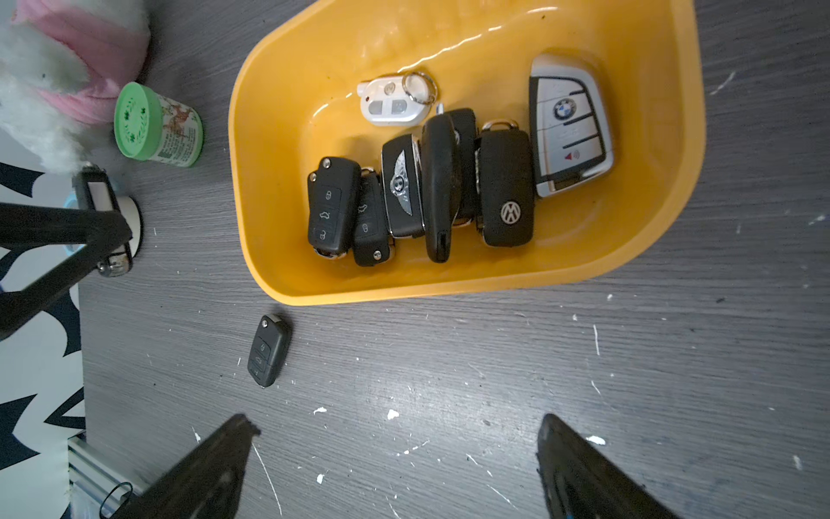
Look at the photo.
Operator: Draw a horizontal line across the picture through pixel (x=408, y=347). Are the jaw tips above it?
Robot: No.
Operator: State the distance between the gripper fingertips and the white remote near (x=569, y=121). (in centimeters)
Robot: 16.3 centimeters.
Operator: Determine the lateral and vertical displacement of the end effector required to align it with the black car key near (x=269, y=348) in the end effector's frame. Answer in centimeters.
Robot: Go 12.8 centimeters to the left and 10.5 centimeters down.
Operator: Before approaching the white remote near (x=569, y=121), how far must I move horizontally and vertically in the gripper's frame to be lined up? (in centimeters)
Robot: In gripper coordinates, pointing the fingers straight at the white remote near (x=569, y=121) calls for a shift of 8.9 centimeters to the right and 8.0 centimeters up.
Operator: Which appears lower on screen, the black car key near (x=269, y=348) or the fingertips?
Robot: In the camera image, the fingertips appear lower than the black car key near (x=269, y=348).
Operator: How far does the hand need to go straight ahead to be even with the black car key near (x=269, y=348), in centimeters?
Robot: About 14.8 centimeters.
